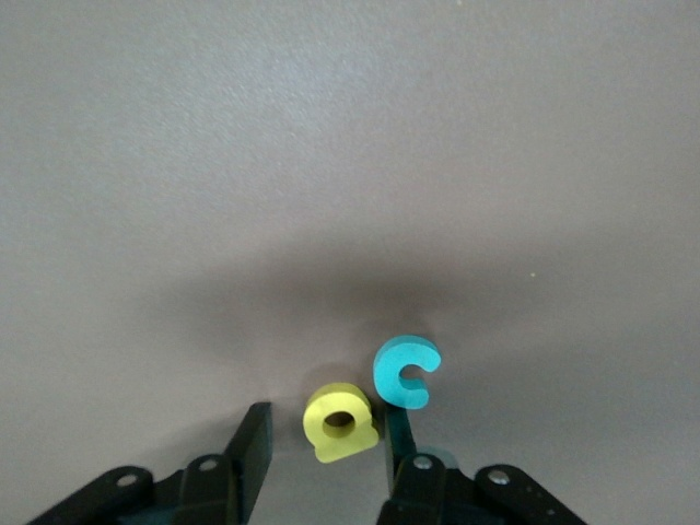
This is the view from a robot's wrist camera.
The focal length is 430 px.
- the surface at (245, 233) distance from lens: 5.6 in
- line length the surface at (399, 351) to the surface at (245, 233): 2.6 in
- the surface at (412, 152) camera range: 5.5 in
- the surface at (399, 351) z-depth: 5.6 in
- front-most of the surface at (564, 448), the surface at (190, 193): The surface at (190, 193)
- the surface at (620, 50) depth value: 5.3 in
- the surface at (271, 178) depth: 5.5 in
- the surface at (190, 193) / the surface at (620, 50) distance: 5.8 in
